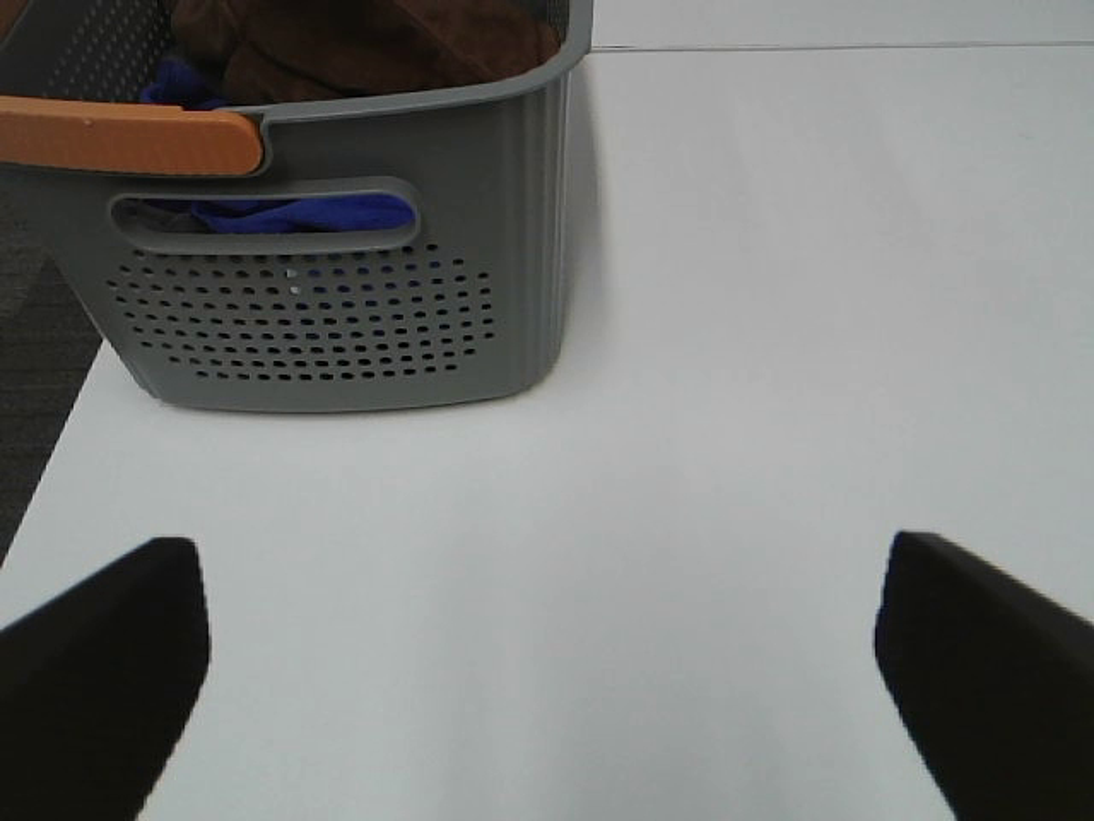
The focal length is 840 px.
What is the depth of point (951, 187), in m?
0.564
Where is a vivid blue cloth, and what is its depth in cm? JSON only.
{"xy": [310, 212], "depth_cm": 36.6}
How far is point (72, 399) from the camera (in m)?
1.389
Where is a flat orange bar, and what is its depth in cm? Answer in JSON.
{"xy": [129, 139], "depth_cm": 29.6}
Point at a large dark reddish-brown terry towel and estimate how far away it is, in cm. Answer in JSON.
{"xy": [378, 41], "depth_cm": 47.4}
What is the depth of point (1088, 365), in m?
0.461
